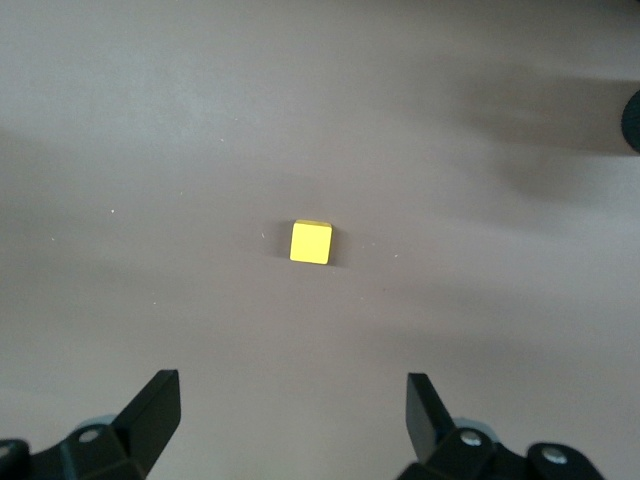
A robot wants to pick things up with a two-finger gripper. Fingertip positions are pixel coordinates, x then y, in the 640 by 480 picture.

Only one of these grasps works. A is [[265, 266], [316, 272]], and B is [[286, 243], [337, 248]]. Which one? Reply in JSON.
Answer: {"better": "B", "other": "misses"}

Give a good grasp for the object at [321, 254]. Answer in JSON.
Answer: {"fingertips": [[287, 237], [337, 243]]}

